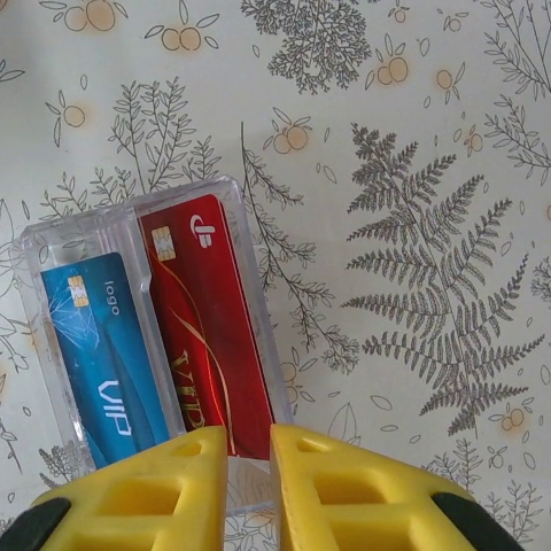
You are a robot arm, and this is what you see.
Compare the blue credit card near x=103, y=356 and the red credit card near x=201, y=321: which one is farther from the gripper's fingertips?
The blue credit card
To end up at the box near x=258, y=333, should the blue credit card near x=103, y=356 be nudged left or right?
Right
